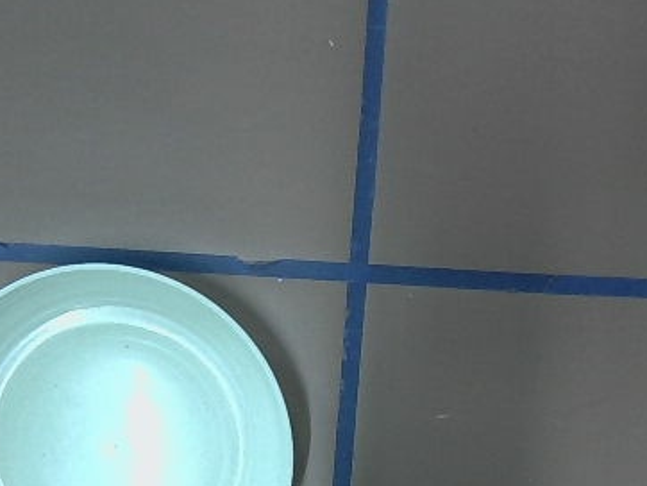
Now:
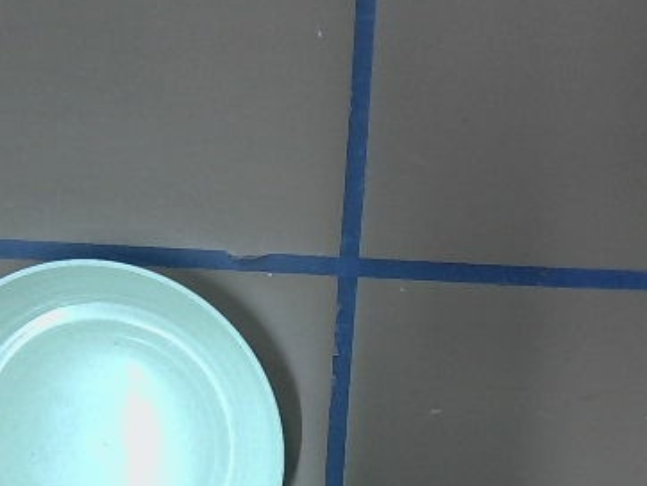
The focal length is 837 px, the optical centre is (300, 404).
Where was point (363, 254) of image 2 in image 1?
[372, 260]
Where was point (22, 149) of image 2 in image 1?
[36, 154]
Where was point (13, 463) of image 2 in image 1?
[24, 464]
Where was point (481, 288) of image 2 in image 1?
[489, 295]
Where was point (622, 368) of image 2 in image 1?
[628, 375]
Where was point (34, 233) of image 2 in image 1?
[48, 237]
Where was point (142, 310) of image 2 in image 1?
[153, 313]
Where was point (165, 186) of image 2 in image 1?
[177, 192]
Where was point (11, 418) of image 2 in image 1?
[23, 420]
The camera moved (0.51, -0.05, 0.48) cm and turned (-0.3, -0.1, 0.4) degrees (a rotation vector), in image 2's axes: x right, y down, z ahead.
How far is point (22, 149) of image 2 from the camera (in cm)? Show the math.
Match in image 1: (36, 154)
Lens distortion: small
Without the rotation = (36, 154) rotated by (0.3, 0.1, -0.4) degrees = (35, 151)
Disparity in x = 35 − 22 = 13 px
Pixels from centre = 35 − 300 = -265 px
Depth = (focal length × move right − pixels from centre × move ahead) ÷ disparity = (837 × 0.51 − (-265) × 0.48) ÷ 13 = (426.87 − (-127.2)) ÷ 13 = 554.07 ÷ 13 = 42.6 cm
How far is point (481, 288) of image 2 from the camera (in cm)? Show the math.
Match in image 1: (489, 295)
Lens distortion: small
Without the rotation = (489, 295) rotated by (0.3, 0.1, -0.4) degrees = (490, 289)
Disparity in x = 490 − 481 = 9 px, too small to triangulate
Depth ≈ 42.8 cm
